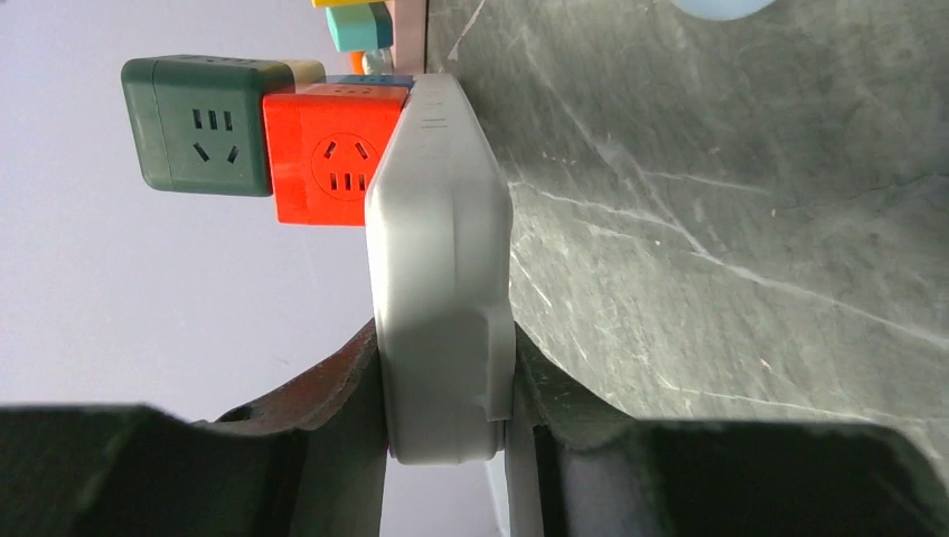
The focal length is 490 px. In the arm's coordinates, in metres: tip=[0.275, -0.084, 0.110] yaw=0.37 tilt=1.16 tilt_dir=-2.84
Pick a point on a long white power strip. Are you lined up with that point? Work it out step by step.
Long white power strip: pixel (440, 213)
Spot straight below the gripper: (710, 239)
Gap right in the image ≈ 0.011 m (measured parallel to the ground, though from here the point appears left of the landing spot)
Gap up in the image ≈ 0.057 m
Image right, in the arm's axes = (cos(yaw), sin(yaw)) = (cos(0.37), sin(0.37)) = (0.932, 0.362)
Image up, in the arm's axes = (-sin(yaw), cos(yaw)) = (-0.362, 0.932)
Move = gap right × image right + gap up × image up = 0.011 × (0.932, 0.362) + 0.057 × (-0.362, 0.932) = (-0.010, 0.057) m
Target = tip + move = (0.275, -0.084) + (-0.010, 0.057) = (0.265, -0.027) m
Distance to move = √((-0.010)² + 0.057²) = 0.058 m
Lined up (within 0.02 m)? 0.058 ≥ 0.02, so no
